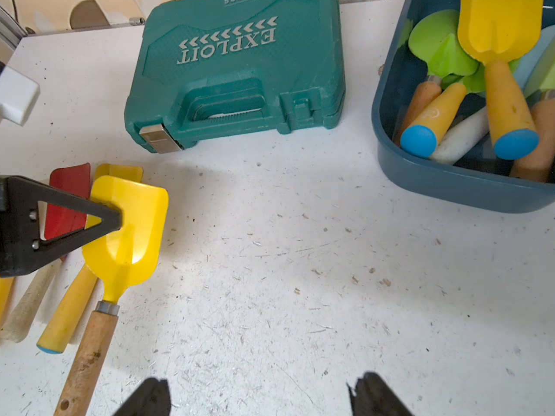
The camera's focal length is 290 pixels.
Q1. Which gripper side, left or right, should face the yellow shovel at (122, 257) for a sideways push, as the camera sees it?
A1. left

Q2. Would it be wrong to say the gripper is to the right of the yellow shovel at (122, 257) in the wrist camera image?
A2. no

